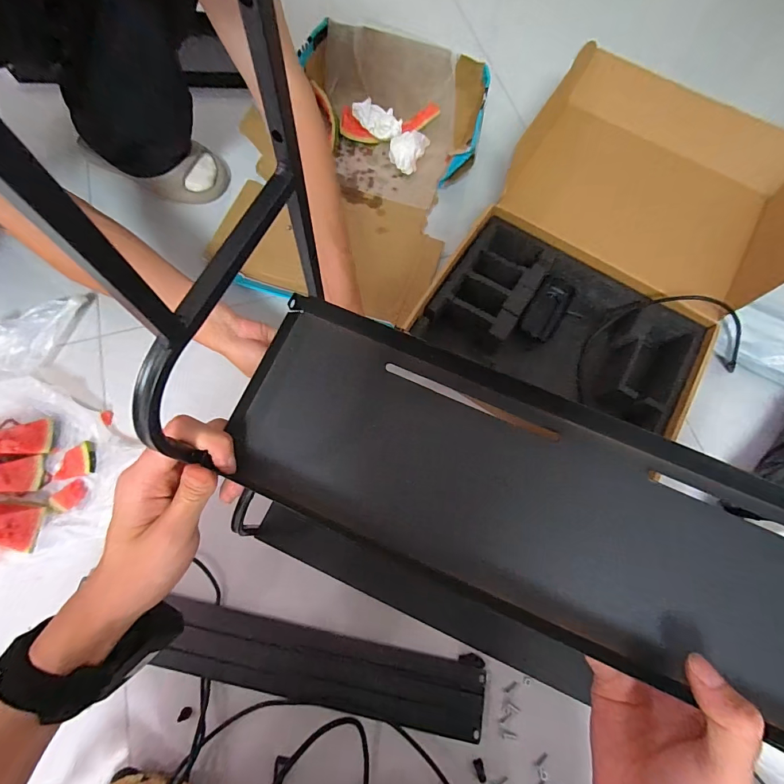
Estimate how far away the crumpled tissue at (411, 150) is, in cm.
68.8
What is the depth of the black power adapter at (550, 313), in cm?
57.5
